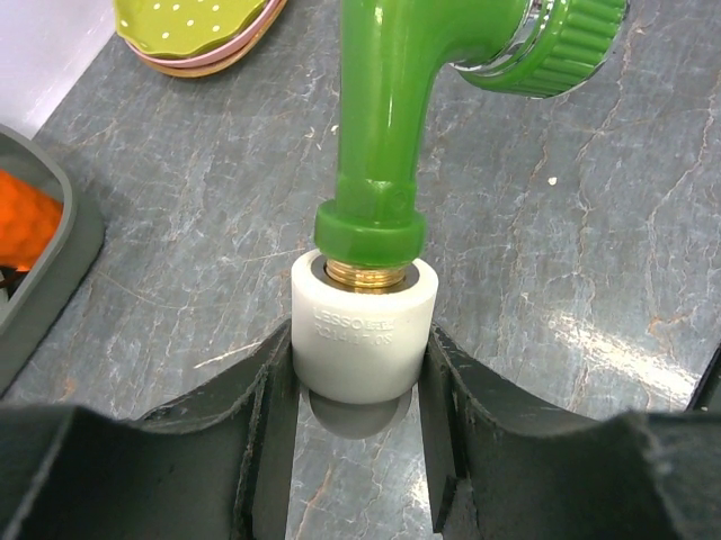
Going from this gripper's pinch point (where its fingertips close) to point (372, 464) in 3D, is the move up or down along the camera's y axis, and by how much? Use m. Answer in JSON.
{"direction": "down", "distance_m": 0.125}

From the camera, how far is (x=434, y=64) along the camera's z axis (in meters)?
0.098

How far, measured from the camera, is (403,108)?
97mm

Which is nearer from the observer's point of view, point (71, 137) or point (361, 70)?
point (361, 70)

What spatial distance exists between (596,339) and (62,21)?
2.186 ft

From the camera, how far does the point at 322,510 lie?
1.071 ft

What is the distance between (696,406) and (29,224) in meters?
0.572

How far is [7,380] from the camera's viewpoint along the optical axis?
1.369 feet

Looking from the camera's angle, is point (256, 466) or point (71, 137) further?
point (71, 137)

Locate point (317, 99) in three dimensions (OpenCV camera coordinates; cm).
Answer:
(-4.9, -17.1, 43.7)

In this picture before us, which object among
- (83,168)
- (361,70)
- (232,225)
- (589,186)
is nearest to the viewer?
(361,70)

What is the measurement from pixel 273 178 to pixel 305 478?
26.6 centimetres

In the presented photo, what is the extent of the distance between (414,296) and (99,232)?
1.423ft

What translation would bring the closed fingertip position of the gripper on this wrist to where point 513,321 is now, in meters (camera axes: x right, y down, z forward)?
(0.111, 0.019, 0.182)

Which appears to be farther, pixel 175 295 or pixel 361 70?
pixel 175 295

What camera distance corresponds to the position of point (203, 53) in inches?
17.33

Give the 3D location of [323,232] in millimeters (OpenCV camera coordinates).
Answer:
(-11, -10, 109)

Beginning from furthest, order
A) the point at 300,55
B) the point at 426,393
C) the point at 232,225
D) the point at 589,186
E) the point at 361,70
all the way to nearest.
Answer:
the point at 300,55
the point at 232,225
the point at 589,186
the point at 426,393
the point at 361,70

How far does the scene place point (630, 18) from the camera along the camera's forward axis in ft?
1.242

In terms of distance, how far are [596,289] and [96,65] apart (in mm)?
605

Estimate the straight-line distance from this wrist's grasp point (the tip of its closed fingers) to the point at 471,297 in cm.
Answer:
21.2

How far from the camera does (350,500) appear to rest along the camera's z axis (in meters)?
0.324

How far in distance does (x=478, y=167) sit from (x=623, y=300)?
6.05 inches

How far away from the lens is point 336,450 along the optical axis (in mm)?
336

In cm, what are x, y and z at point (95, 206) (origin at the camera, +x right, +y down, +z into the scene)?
(-27.6, -6.6, 44.4)

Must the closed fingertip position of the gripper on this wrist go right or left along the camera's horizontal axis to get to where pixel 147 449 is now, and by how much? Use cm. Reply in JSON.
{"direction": "left", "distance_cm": 2.0}

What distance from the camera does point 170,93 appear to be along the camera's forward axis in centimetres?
49.0
